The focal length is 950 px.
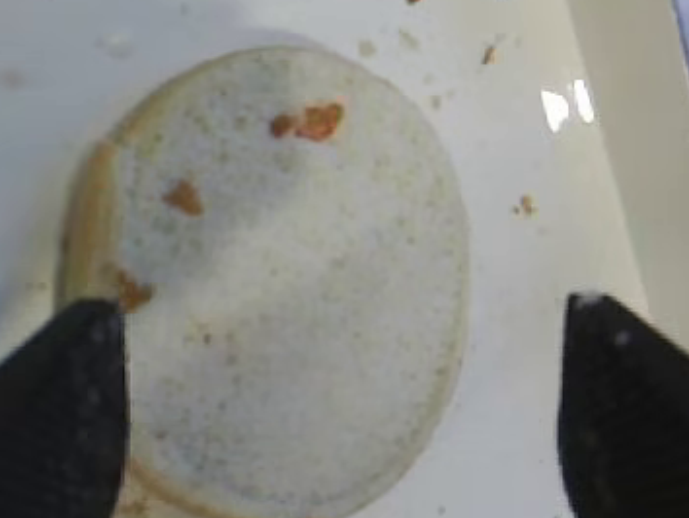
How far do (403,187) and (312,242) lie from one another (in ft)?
0.08

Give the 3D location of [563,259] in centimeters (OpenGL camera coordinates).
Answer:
(5.6, 0.0, -24.6)

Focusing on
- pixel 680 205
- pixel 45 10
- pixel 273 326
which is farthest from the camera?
pixel 680 205

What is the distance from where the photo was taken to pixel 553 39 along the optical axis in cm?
23.3

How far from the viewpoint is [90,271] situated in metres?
0.16

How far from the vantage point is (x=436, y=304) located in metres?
0.20

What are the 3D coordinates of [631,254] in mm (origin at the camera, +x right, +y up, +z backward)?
(78, 2, -262)

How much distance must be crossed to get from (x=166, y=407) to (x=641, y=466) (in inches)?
3.76

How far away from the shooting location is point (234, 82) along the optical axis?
0.554ft

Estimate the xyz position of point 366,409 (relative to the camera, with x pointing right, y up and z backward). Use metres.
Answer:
(0.004, -0.030, -0.195)

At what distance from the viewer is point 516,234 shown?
235 millimetres

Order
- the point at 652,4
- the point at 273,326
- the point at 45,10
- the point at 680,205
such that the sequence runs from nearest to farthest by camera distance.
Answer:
the point at 45,10
the point at 273,326
the point at 652,4
the point at 680,205

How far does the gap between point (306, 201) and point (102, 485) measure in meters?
0.08

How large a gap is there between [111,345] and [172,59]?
7.6 centimetres

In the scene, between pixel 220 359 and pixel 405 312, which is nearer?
pixel 220 359

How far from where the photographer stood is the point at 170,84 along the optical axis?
0.17 m

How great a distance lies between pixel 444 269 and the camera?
0.20 m

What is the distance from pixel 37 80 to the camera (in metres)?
0.16

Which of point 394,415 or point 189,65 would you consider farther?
point 394,415

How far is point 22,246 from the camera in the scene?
0.16 metres

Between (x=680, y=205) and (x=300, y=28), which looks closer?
(x=300, y=28)

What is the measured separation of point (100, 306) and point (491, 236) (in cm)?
13.1

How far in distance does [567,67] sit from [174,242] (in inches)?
4.72
